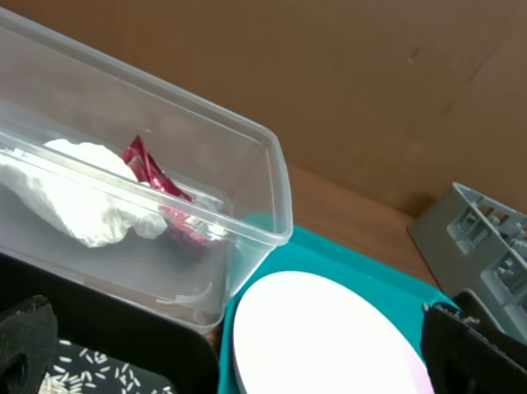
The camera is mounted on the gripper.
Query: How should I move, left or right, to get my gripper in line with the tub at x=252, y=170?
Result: right
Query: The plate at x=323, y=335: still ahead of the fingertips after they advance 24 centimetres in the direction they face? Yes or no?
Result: no
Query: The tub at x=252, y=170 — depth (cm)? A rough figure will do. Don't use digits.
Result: thirty-nine centimetres
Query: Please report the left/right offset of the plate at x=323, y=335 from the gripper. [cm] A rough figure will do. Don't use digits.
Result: seven centimetres to the right
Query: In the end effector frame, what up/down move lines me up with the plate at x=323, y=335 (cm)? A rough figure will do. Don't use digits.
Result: twenty centimetres down
